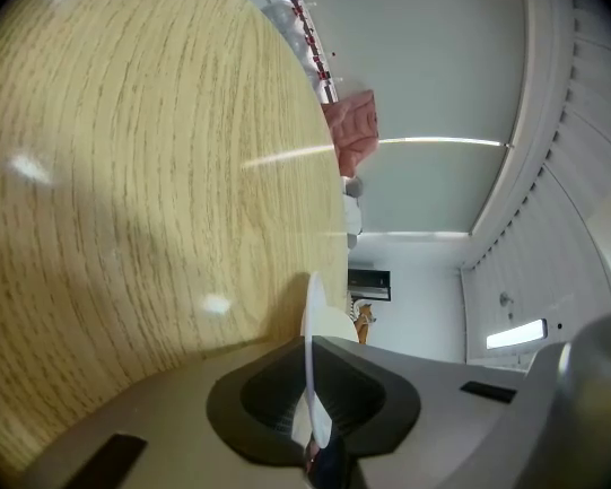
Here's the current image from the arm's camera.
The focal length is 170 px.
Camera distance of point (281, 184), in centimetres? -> approximately 12 cm
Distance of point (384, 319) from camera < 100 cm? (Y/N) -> N
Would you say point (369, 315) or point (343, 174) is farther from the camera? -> point (369, 315)
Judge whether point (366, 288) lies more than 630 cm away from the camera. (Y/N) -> N
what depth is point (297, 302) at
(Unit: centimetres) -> approximately 14 cm
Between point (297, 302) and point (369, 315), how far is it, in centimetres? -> approximately 335 cm
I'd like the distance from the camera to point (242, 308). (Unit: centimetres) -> approximately 8 cm
